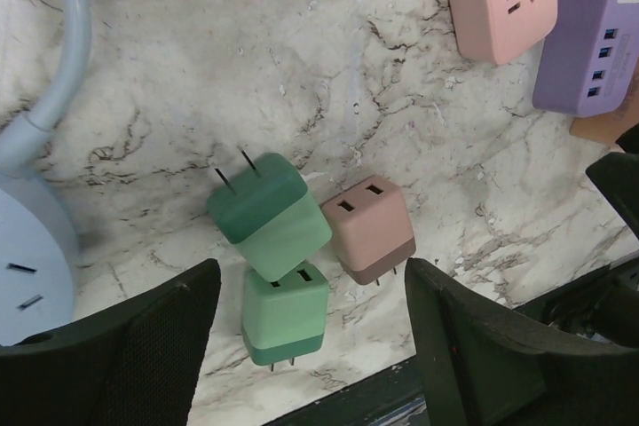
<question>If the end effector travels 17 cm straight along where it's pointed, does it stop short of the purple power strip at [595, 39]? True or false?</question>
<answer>False</answer>
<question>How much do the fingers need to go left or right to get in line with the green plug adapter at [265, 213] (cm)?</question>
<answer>Left by 2.0 cm</answer>
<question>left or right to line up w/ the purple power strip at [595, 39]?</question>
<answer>Right</answer>
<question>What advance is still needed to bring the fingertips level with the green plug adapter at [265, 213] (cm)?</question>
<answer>2.4 cm</answer>
